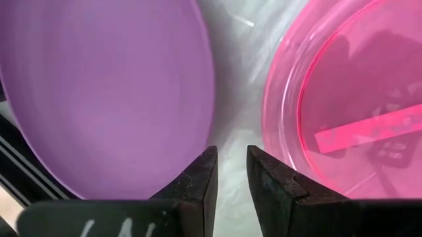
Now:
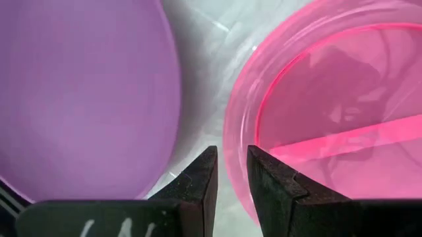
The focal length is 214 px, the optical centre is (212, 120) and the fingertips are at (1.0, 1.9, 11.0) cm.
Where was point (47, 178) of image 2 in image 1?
[92, 175]
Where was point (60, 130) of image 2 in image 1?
[100, 129]
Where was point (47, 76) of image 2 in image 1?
[85, 77]
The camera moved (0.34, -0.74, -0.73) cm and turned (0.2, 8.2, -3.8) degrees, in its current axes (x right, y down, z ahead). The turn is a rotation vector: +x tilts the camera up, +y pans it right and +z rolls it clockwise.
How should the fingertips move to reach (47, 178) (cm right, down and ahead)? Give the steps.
In image 1: (92, 175)
Lens distortion: small
Corrected for the turn = (92, 175) rotated by (-0.2, -8.2, 3.8) degrees = (44, 171)
Parallax in y = 171 − 178 = -7 px, too small to triangulate
Estimated depth ≈ 17.0 cm
Right of the camera ≈ -13.3 cm
Down from the camera ≈ 4.6 cm
From the fingertips = (right, down, depth) − fingertips = (-13.3, 4.6, 17.0) − (1.0, 1.9, 11.0) = (-14.3, 2.7, 6.0) cm
Between the fingers? no
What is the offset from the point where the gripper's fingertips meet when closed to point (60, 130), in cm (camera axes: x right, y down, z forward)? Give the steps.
In image 1: (100, 129)
Lens distortion: small
Corrected for the turn = (100, 129) rotated by (-0.2, -8.2, 3.8) degrees = (57, 121)
Parallax in y = 121 − 130 = -9 px, too small to triangulate
Estimated depth ≈ 16.2 cm
Right of the camera = (x − centre x) × depth ÷ focal length = (60 − 212) × 16.2 ÷ 214 = -11.5 cm
Down from the camera = (y − centre y) × depth ÷ focal length = (130 − 120) × 16.2 ÷ 214 = 0.8 cm
From the fingertips = (right, down, depth) − fingertips = (-11.5, 0.8, 16.2) − (1.0, 1.9, 11.0) = (-12.5, -1.1, 5.2) cm
Between the fingers? no
